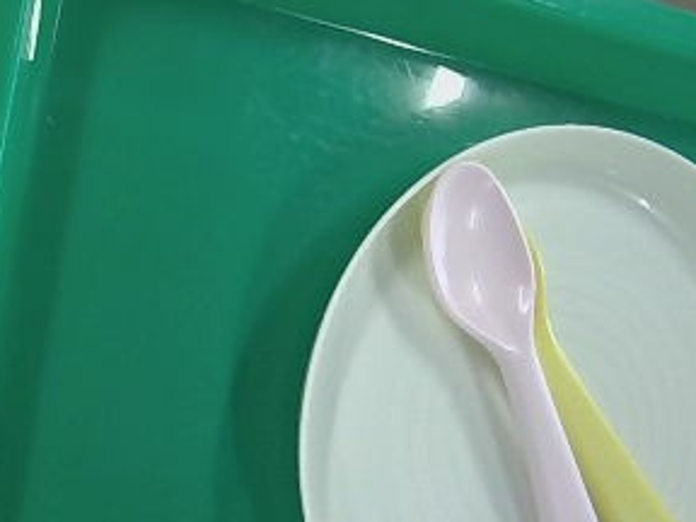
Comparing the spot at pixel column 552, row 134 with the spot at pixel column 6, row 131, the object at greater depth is the spot at pixel column 552, row 134.
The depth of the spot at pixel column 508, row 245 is 328 mm.
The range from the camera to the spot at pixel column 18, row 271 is 282 mm.
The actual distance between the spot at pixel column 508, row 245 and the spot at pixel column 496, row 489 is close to 71 mm.
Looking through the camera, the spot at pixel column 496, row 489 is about 337 mm away.
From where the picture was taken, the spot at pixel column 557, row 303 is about 346 mm away.
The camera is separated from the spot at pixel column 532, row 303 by 332 mm.
